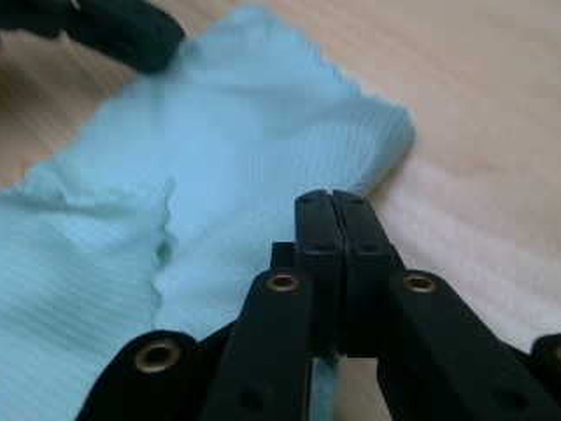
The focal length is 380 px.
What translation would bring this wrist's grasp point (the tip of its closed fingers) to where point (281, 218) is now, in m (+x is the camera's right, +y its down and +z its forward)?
(-0.014, -0.004, 0.003)

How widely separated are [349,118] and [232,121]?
0.054 meters

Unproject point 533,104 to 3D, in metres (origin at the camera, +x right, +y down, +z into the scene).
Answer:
(0.095, -0.040, 0.138)

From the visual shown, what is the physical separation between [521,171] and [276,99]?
9.7 centimetres

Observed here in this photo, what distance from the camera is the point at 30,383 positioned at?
112 millimetres

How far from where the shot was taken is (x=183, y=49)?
18.3 centimetres

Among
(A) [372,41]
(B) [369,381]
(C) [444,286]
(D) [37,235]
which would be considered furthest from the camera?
(A) [372,41]

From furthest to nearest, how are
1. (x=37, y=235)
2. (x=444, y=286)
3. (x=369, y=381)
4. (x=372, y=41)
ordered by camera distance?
(x=372, y=41) > (x=37, y=235) > (x=369, y=381) > (x=444, y=286)

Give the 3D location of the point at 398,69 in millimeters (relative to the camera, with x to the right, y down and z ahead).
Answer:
(49, -59, 157)

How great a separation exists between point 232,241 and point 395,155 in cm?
6.3

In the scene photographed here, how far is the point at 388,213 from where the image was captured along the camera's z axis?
13.2 centimetres

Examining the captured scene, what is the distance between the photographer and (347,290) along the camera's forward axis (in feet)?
0.256

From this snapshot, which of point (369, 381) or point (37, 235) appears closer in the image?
point (369, 381)

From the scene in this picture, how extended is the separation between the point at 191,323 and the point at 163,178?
0.229 feet

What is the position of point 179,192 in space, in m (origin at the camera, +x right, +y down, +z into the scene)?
(-0.038, -0.007, 0.146)

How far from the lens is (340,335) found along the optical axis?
0.080 meters

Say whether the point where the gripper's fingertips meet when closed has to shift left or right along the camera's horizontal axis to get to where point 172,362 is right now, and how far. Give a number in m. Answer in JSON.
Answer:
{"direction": "left", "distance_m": 0.030}

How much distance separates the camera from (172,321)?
4.21 inches

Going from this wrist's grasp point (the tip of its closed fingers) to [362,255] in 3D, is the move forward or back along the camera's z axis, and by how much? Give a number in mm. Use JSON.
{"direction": "back", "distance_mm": 38}

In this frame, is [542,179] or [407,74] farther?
[407,74]

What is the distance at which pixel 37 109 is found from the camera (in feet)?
0.623

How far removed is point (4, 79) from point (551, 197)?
0.256 meters

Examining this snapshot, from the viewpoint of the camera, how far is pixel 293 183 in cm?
12.2

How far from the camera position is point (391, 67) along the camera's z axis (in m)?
0.158

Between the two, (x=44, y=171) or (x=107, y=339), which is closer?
(x=107, y=339)

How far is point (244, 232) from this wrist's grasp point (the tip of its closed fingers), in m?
0.025

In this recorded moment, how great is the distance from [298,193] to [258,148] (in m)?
0.033
